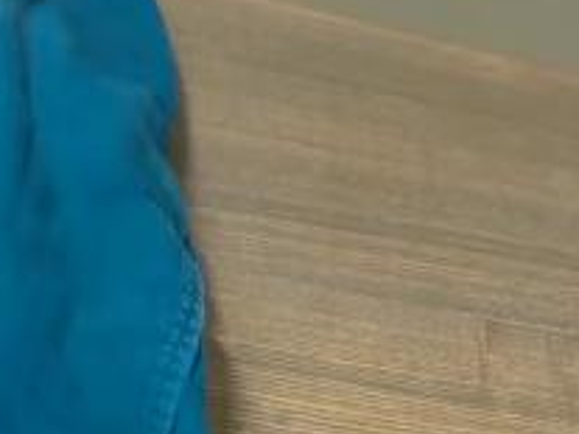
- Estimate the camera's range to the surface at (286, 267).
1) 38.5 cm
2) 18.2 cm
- 1
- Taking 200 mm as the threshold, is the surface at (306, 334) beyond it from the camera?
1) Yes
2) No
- 1
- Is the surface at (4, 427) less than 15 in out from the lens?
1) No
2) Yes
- 2
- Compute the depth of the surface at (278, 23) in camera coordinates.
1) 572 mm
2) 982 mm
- 1
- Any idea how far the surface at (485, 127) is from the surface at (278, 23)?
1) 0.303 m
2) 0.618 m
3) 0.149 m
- 3
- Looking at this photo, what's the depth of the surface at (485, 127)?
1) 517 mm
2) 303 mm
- 1
